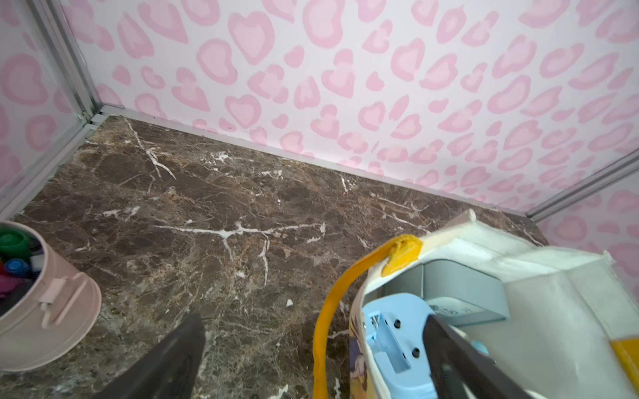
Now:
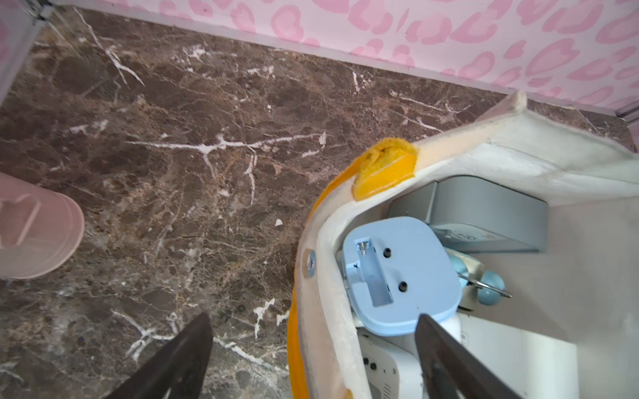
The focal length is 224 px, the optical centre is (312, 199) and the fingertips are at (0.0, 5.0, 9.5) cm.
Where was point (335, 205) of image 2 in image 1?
[369, 281]
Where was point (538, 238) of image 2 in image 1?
[503, 309]
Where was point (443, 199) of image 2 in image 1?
[431, 278]
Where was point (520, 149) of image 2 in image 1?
[476, 242]
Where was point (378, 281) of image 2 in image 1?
[393, 350]
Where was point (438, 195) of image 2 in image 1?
[426, 275]
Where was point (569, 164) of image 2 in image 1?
[506, 252]
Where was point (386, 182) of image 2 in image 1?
[402, 263]
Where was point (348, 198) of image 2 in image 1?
[378, 275]
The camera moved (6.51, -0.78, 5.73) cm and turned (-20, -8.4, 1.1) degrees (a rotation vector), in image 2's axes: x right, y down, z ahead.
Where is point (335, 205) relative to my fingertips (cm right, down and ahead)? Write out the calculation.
Same point in image 1: (369, 281)
Lens distortion: small
Corrected for the turn = (369, 281) rotated by (20, 8.4, -1.1) degrees = (402, 200)
Shift in x = 402 - 335 = 67 px
Pixels from centre = 402 - 312 = 90 px
Depth = (focal length × move right - pixels from centre × move ahead) / shift = (224 × 6.51 - 90 × 5.73) / 67 = (1458.24 - 515.7) / 67 = 942.54 / 67 = 14.1 cm
Right of the camera = (x - centre x) × depth / focal length = (335 - 312) × 14.1 / 224 = 1.4 cm
Down from the camera = (y - centre y) × depth / focal length = (205 - 199) × 14.1 / 224 = 0.4 cm
From the fingertips = (right, down, depth) - fingertips = (1.4, 0.4, 14.1) - (0.0, 5.0, 9.5) = (1.4, -4.6, 4.6) cm
Would closing now pinch that exact spot? no
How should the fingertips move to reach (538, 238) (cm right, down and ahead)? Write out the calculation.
Same point in image 1: (503, 309)
Lens distortion: small, but non-square pixels can throw off triangulation
Estimated depth ≈ 19.7 cm
Right of the camera ≈ 20.0 cm
Down from the camera ≈ 3.3 cm
From the fingertips = (right, down, depth) - fingertips = (20.0, 3.3, 19.7) - (0.0, 5.0, 9.5) = (20.0, -1.7, 10.2) cm
Would closing now pinch that exact spot? no
